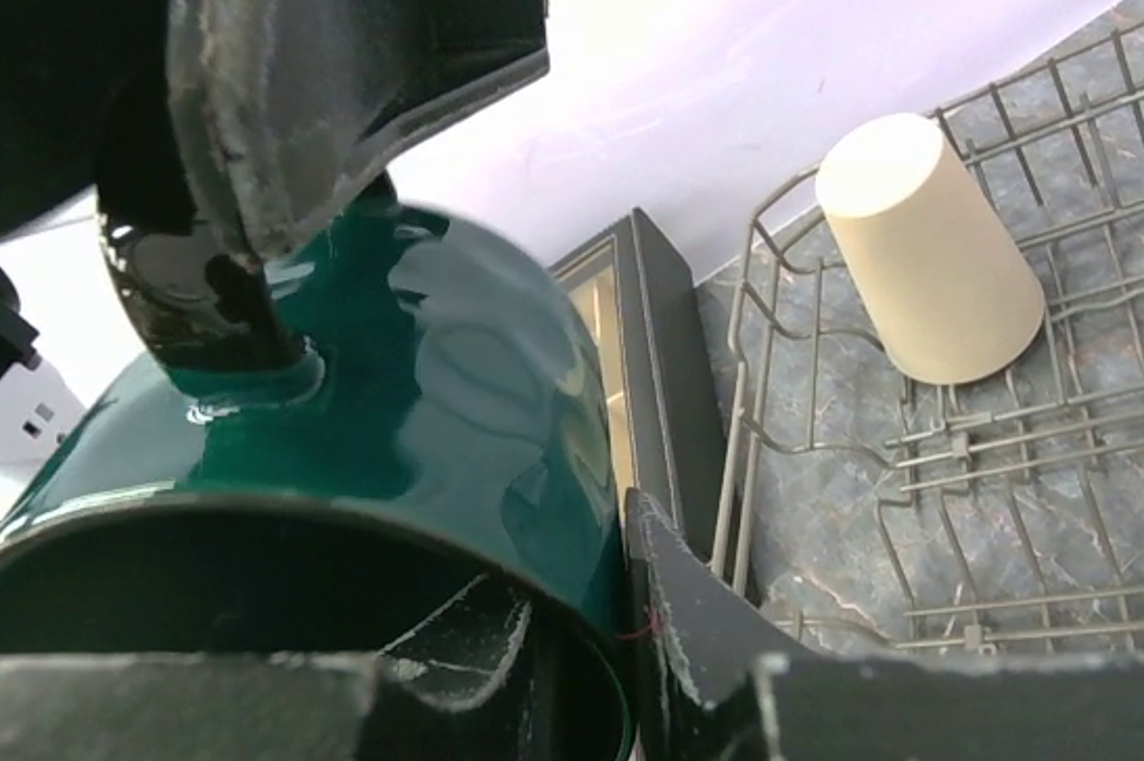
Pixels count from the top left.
I'd like to know the distance between the tall beige cup at pixel (x=946, y=285) and the dark green ceramic mug at pixel (x=427, y=452).
34.7 cm
Give me a length estimate for the tall beige cup at pixel (x=946, y=285).
14.5 cm
